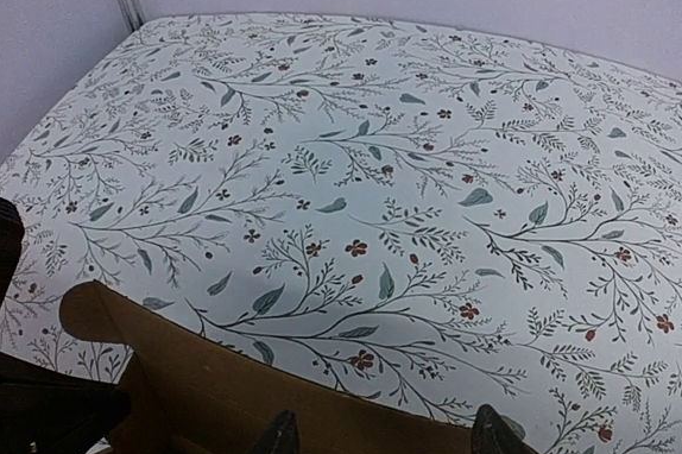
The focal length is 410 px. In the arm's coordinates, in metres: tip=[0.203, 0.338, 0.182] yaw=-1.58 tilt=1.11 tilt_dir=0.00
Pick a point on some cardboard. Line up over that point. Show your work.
Cardboard: pixel (204, 401)
Going straight down, the gripper lands at: (386, 448)
Offset right in the picture ~ -0.088 m
Offset up in the picture ~ 0.021 m
Picture right, in the arm's axes = (cos(yaw), sin(yaw)) = (cos(-1.58), sin(-1.58)) = (-0.009, -1.000)
Picture up, in the arm's axes = (-sin(yaw), cos(yaw)) = (1.000, -0.009)
Move = offset right * picture right + offset up * picture up = -0.088 * (-0.009, -1.000) + 0.021 * (1.000, -0.009) = (0.022, 0.088) m
Goal = tip + move = (0.203, 0.338) + (0.022, 0.088) = (0.225, 0.426) m
Length of the move = sqrt(0.022**2 + 0.088**2) = 0.091 m
Lined up before moving (within 0.02 m)? 0.091 >= 0.02, so no
